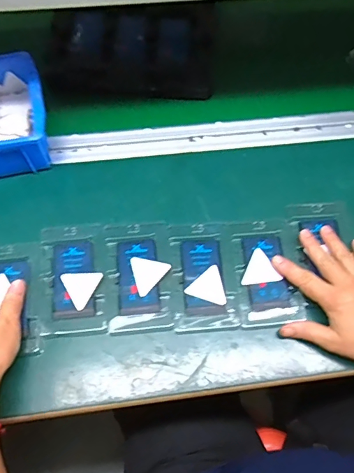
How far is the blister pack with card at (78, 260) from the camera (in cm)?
48.4
